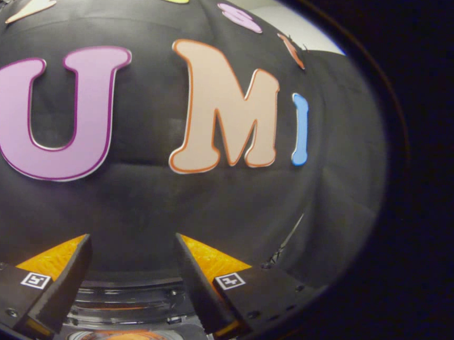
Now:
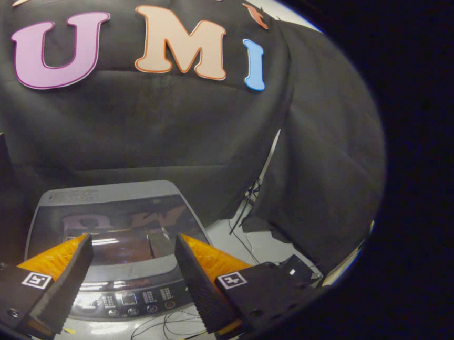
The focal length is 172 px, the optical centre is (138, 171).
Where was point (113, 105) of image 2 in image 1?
[132, 212]
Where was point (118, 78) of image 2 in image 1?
[139, 177]
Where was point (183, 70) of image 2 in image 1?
[232, 161]
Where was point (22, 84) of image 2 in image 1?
[7, 163]
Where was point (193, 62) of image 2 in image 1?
[245, 146]
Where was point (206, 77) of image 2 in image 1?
[256, 166]
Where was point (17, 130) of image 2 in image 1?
[8, 216]
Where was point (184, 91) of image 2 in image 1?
[227, 190]
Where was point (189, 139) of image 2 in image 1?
[222, 241]
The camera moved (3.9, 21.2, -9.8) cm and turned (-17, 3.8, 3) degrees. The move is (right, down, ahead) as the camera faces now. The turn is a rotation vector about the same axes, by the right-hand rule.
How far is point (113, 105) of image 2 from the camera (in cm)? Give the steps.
In image 1: (132, 212)
Lens distortion: too large to triangulate
Depth: about 45.9 cm
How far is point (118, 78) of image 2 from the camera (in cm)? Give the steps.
In image 1: (139, 177)
Lens distortion: too large to triangulate
Depth: about 41.0 cm
